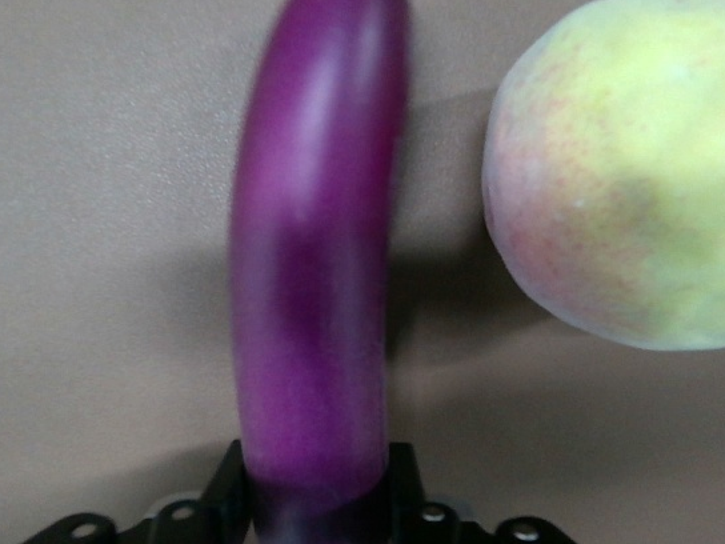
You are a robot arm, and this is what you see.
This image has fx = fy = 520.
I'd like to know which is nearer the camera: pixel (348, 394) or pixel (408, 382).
Pixel (348, 394) is nearer.
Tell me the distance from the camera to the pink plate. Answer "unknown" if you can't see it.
unknown
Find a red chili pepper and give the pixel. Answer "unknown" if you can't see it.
unknown
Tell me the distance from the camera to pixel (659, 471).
Estimated at 0.173m.
